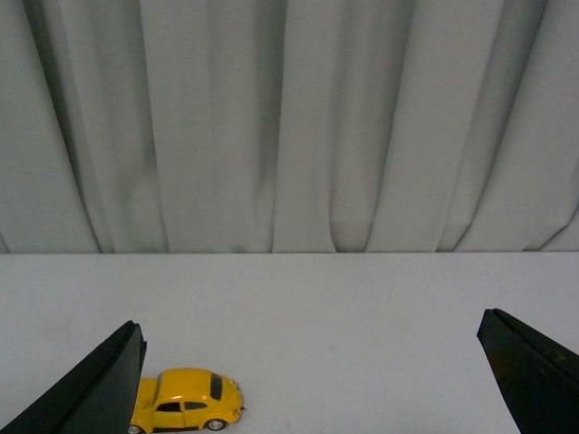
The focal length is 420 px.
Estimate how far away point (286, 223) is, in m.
0.550
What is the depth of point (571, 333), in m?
0.463
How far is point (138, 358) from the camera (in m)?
0.099
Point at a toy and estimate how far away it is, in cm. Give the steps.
Pixel: (184, 400)
Edges: (179, 369), (185, 430)
Size in pixels = sqrt((185 - 179)**2 + (430 - 369)**2) = 61 px
Actual size ~ 5.0 cm
Depth = focal length * actual size / size in pixels = 420 * 5.0 / 61 = 34.4 cm
